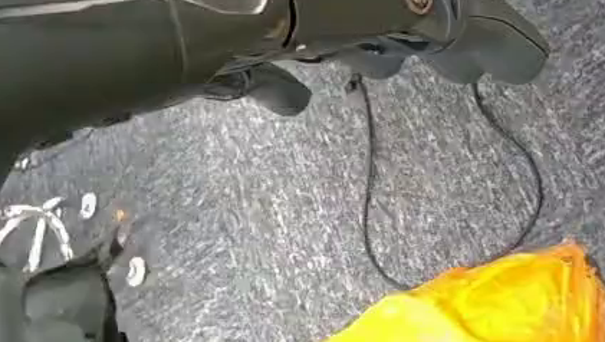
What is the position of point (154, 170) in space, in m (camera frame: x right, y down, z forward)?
(-0.249, 0.002, 1.107)

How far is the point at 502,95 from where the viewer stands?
0.727 m

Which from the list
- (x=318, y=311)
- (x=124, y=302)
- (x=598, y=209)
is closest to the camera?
(x=598, y=209)

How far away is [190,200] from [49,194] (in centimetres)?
40.5

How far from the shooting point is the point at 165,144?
1.107 m

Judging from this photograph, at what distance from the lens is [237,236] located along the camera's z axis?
3.084ft

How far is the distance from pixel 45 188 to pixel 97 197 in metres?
0.172

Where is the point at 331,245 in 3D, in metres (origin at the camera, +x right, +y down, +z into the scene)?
(0.040, 0.100, 0.825)

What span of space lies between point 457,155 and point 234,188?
1.221 feet

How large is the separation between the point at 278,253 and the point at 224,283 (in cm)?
10.8

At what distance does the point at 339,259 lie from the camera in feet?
2.662

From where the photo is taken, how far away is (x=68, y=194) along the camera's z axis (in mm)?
1246

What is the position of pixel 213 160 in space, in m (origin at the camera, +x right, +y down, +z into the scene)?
(-0.138, -0.015, 1.019)

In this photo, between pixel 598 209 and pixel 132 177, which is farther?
pixel 132 177

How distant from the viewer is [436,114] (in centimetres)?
78.0

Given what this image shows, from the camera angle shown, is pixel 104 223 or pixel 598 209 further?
pixel 104 223

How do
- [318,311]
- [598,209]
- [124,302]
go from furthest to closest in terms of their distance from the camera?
[124,302], [318,311], [598,209]

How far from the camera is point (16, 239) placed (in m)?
1.302

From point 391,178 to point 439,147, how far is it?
0.075m

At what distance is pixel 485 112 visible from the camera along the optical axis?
73.6 centimetres

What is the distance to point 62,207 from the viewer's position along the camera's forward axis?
1.244m

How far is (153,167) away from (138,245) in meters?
0.136

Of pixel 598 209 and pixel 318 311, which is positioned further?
pixel 318 311
